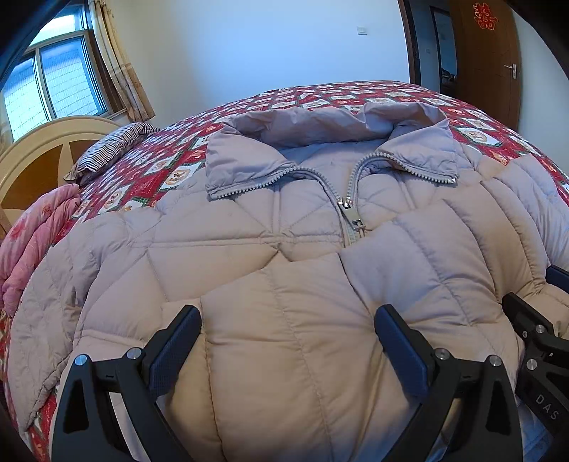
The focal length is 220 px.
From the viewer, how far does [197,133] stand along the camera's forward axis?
57.1cm

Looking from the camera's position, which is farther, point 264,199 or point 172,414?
point 264,199

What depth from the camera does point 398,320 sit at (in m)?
0.082

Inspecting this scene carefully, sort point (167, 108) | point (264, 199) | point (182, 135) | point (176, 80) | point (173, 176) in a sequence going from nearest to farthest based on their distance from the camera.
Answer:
point (264, 199)
point (173, 176)
point (182, 135)
point (176, 80)
point (167, 108)

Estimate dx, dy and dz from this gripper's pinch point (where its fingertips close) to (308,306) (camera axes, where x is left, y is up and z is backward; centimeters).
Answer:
(-1.1, 0.5, 2.6)

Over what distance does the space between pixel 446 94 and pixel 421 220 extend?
172.11 inches

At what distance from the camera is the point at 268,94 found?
2.998ft

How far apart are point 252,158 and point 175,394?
0.197m

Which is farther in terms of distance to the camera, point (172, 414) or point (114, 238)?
point (114, 238)

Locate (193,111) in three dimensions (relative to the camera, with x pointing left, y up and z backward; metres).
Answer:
(0.889, 1.272, -1.662)

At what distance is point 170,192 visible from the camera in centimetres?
24.4

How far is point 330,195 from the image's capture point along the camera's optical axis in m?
0.176

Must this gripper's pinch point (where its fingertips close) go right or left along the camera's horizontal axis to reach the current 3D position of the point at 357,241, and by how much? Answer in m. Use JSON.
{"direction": "right", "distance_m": 0.045}

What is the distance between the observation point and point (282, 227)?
0.156m

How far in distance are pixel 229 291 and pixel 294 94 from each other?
2.957 feet

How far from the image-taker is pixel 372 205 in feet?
0.524

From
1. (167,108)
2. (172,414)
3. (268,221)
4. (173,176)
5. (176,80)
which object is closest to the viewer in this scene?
(172,414)

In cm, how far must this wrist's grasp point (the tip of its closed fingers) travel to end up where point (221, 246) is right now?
5.9

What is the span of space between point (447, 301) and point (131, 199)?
45.9 cm

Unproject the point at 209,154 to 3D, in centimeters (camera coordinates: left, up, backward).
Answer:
(8.1, 9.5, -20.8)

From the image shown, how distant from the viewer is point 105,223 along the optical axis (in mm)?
187

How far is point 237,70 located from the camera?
143.9 cm

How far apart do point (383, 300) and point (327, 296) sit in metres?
0.030

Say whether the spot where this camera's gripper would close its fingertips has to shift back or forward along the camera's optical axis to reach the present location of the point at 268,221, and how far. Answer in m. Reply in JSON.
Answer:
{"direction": "forward", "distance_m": 0.034}

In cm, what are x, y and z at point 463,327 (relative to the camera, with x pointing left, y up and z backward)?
(-7.8, -3.7, -6.8)

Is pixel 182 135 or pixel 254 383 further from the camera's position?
pixel 182 135

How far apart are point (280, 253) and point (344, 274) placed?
0.042 metres
